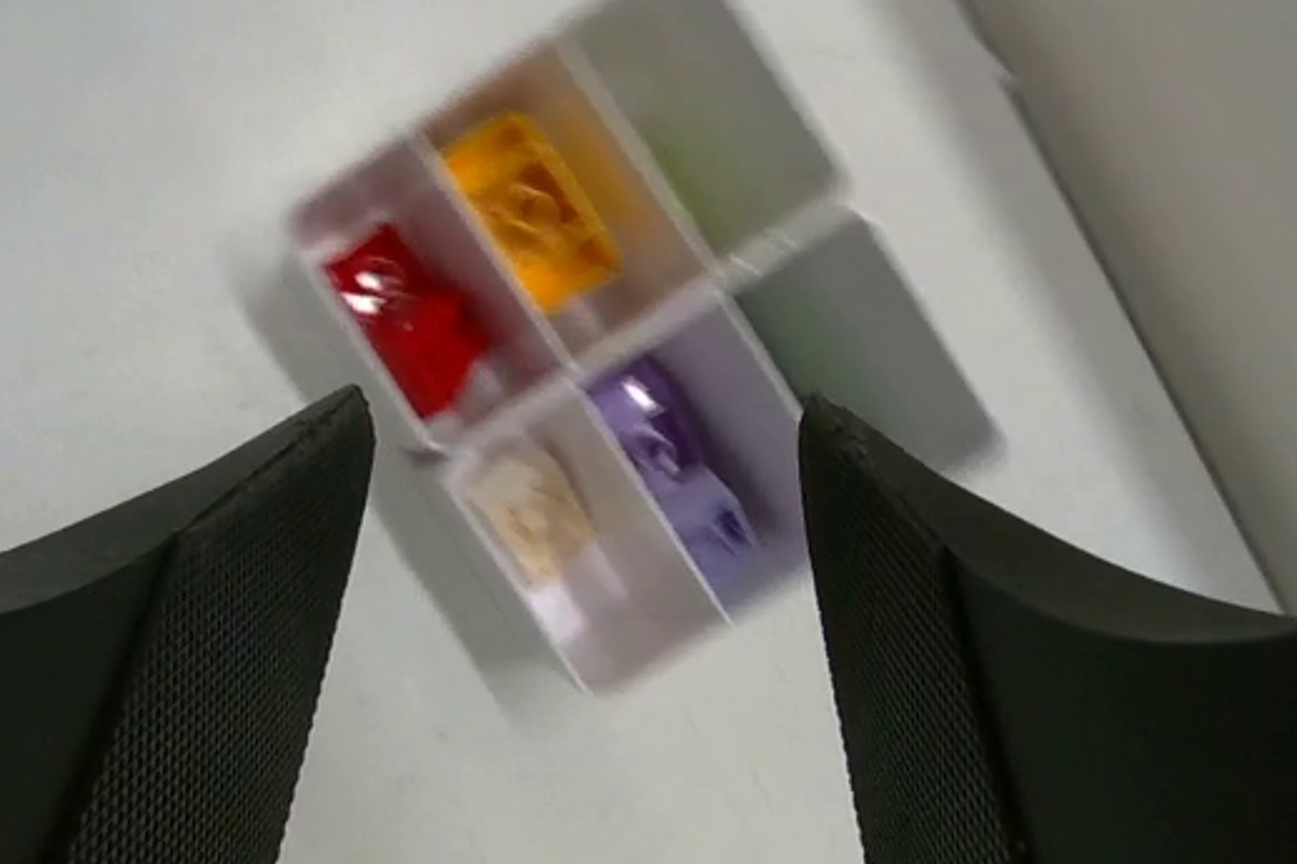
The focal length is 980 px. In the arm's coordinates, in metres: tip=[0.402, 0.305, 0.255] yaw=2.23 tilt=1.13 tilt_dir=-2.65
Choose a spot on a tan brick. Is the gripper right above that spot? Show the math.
Tan brick: pixel (529, 507)
Where the gripper would land: (383, 475)
Offset right in the image ≈ 0.047 m
Offset up in the image ≈ -0.011 m
Image right, in the arm's axes = (cos(yaw), sin(yaw)) = (cos(2.23), sin(2.23)) = (-0.612, 0.790)
Image up, in the arm's axes = (-sin(yaw), cos(yaw)) = (-0.790, -0.612)
Move = offset right × image right + offset up × image up = 0.047 × (-0.612, 0.790) + (-0.011) × (-0.790, -0.612) = (-0.020, 0.044) m
Target = tip + move = (0.402, 0.305) + (-0.020, 0.044) = (0.382, 0.349) m
Distance to move = √((-0.020)² + 0.044²) = 0.048 m
Lined up (within 0.02 m)? 0.048 ≥ 0.02, so no
